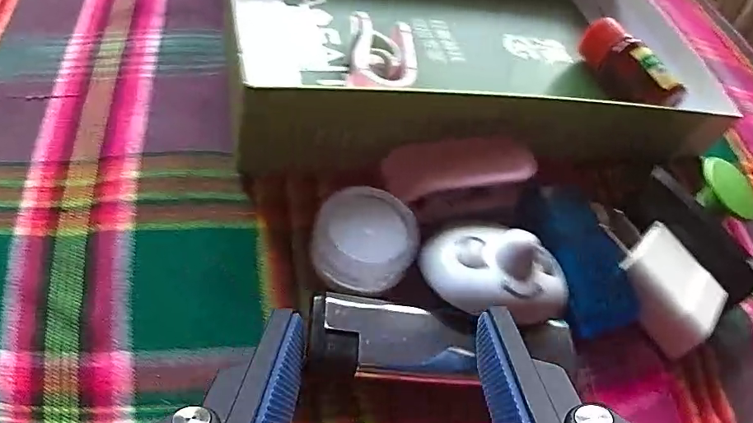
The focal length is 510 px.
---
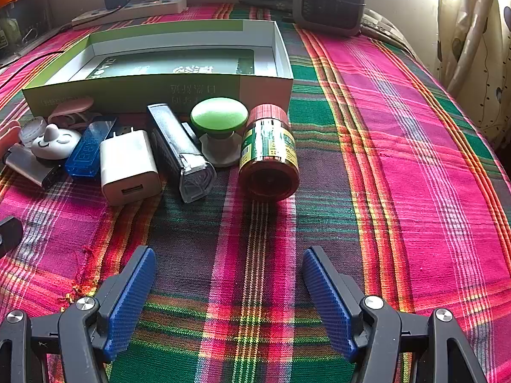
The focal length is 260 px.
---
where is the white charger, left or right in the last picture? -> Left
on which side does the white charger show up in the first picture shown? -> Right
